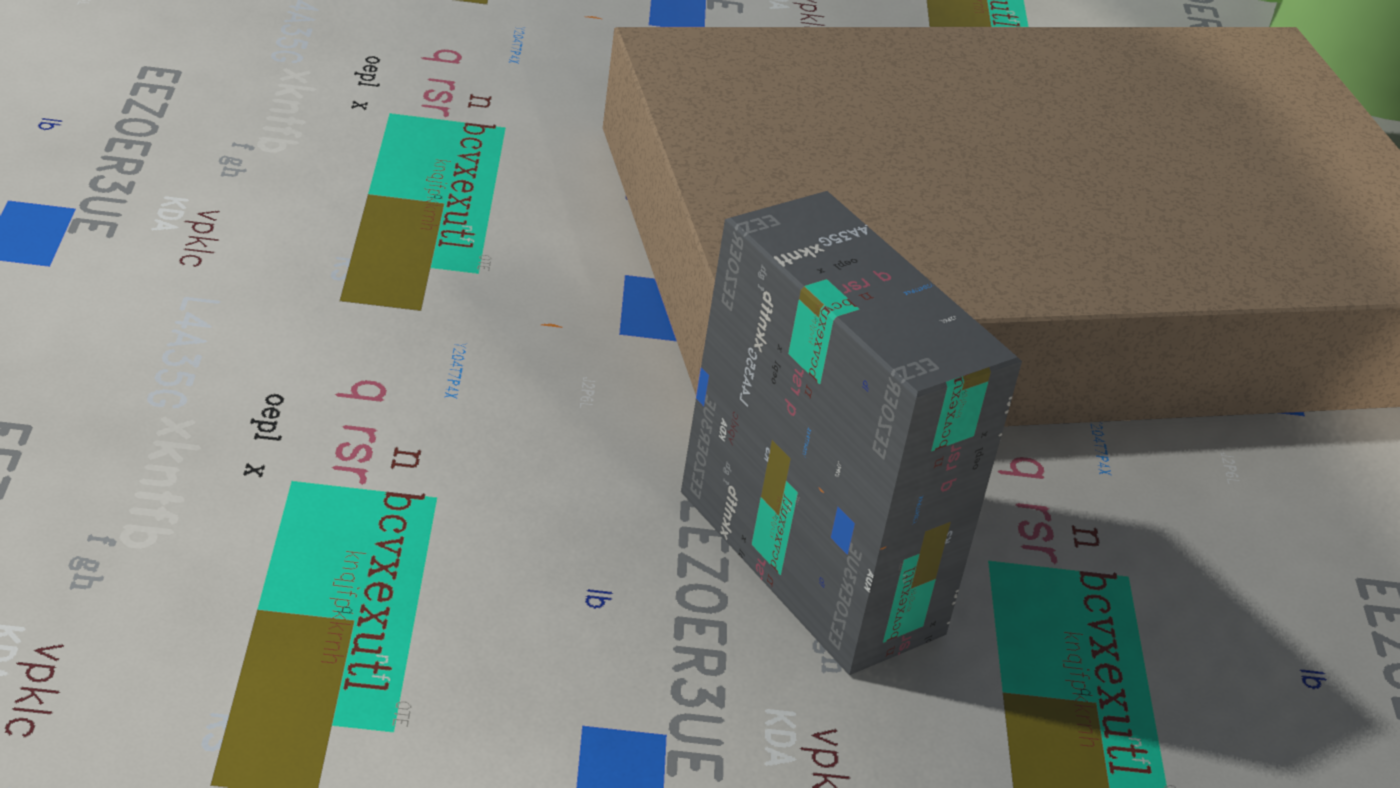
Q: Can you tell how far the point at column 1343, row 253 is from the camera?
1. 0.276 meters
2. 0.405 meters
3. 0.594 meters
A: 3
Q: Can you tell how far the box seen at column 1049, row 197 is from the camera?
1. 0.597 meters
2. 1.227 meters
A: 1
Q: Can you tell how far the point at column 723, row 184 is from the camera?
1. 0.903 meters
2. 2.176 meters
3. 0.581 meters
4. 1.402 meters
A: 3
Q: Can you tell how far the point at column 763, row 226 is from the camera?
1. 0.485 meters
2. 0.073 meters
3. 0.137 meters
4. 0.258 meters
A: 1
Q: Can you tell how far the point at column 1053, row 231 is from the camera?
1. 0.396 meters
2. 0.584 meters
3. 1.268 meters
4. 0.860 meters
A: 2
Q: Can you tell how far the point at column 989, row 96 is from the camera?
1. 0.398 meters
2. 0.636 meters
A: 2
